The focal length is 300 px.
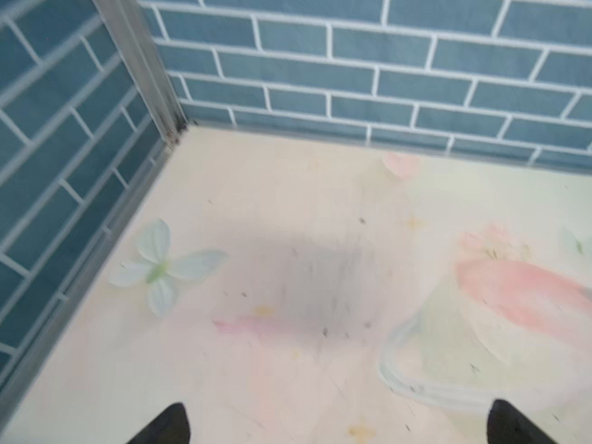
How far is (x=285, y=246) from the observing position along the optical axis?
13.84 inches

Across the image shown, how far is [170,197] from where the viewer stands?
1.368 feet

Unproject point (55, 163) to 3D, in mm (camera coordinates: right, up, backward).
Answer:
(-260, 59, -378)

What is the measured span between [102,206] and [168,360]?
0.231 metres

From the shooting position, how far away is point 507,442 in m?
0.071

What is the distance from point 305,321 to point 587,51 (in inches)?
15.72

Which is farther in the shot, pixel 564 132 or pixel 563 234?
pixel 564 132

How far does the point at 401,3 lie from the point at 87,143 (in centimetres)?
38.9

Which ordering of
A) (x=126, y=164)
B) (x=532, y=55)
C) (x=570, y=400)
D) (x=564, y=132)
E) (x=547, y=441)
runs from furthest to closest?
(x=126, y=164) → (x=564, y=132) → (x=532, y=55) → (x=570, y=400) → (x=547, y=441)

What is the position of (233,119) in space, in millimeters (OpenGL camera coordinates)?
(-89, 140, -471)

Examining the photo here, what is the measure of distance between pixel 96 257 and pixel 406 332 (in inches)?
13.75

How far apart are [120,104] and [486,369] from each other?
1.692 ft

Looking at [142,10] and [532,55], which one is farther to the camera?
[142,10]

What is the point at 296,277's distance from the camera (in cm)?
32.8

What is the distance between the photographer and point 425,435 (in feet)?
0.764

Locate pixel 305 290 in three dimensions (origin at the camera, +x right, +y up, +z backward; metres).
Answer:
(0.012, -0.068, -0.319)

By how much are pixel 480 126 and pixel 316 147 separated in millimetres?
225

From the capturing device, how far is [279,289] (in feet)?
1.057

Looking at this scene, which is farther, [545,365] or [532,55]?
[532,55]

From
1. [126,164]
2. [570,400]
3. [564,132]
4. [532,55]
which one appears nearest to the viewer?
[570,400]

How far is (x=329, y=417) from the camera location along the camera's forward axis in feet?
0.823

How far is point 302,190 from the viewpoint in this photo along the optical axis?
40.1cm

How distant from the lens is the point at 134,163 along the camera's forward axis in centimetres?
46.4
